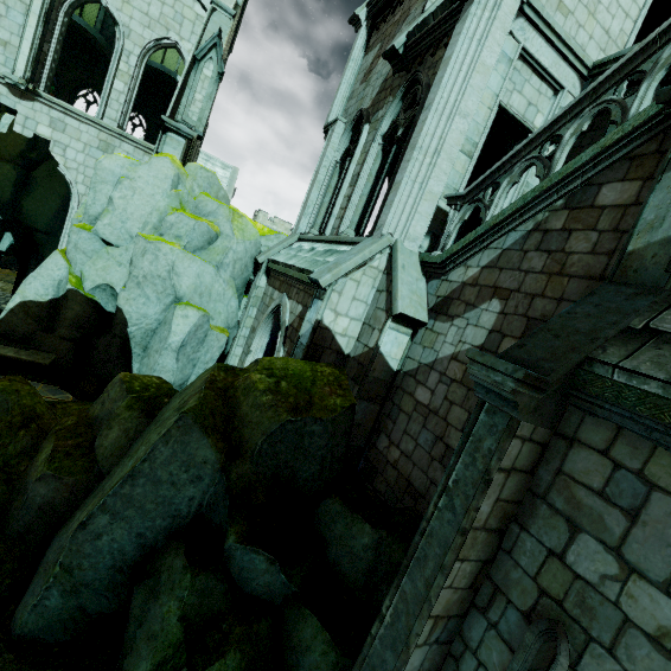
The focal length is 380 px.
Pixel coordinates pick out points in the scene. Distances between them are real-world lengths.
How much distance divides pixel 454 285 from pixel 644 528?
496cm

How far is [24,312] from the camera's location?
505 inches

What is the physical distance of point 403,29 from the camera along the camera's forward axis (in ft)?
38.4

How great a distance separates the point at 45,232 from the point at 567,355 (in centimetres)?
3396

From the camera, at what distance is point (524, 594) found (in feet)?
11.2

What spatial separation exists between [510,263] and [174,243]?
10.7 metres

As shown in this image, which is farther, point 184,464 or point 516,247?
point 516,247

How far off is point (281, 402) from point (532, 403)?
3.64 meters

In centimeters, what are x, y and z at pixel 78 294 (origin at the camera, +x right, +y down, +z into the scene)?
(-859, -135, 1297)

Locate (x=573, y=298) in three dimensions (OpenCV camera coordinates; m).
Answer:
(3.17, -0.49, 5.00)

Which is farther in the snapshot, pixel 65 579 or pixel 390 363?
pixel 390 363

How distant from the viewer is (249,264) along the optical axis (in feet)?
46.6

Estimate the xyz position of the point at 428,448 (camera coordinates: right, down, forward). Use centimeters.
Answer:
(161, 196, 643)

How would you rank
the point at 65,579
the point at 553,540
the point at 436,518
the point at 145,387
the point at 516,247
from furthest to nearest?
the point at 145,387
the point at 516,247
the point at 65,579
the point at 436,518
the point at 553,540

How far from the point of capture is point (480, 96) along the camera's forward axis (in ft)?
25.6

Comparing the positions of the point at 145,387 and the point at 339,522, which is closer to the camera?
the point at 339,522

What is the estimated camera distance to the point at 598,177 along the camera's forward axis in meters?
5.23

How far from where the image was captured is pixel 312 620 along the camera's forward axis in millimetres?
4895

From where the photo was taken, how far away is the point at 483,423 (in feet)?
12.3

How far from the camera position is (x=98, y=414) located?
7.04 meters

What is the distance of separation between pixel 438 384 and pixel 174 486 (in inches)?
176

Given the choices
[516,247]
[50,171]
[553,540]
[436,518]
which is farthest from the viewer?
[50,171]

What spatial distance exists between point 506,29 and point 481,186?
3.38m
